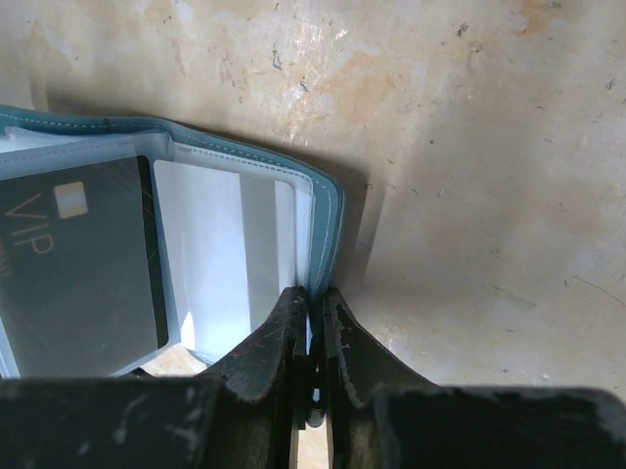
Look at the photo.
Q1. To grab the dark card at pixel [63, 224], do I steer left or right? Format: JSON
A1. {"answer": "left"}

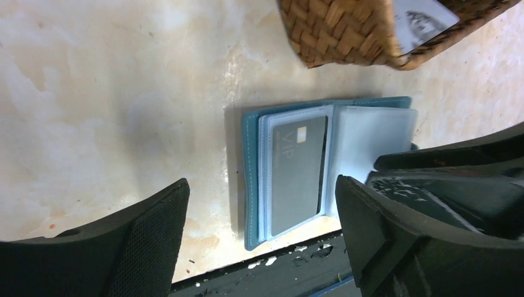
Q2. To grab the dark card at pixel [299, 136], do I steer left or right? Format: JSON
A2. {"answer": "right"}

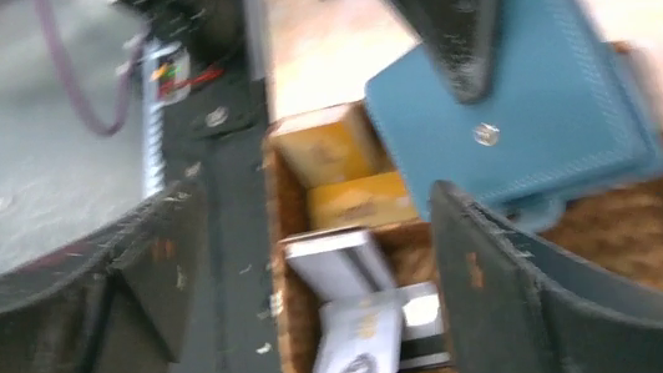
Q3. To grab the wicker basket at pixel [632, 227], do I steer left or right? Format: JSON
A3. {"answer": "right"}

